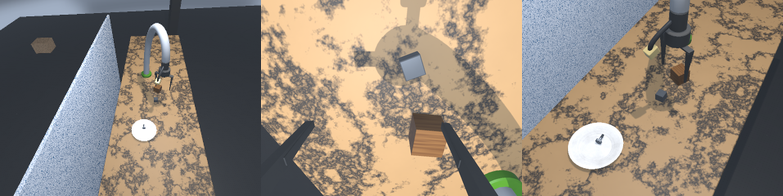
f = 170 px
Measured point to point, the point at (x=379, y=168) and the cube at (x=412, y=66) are 0.22 m apart.
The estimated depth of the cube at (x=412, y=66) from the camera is 0.21 m.
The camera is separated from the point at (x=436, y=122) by 0.25 m.
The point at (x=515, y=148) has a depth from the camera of 0.30 m.
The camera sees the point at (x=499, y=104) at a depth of 0.27 m.
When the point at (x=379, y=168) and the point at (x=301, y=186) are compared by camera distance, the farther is the point at (x=301, y=186).
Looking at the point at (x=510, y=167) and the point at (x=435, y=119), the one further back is the point at (x=510, y=167).
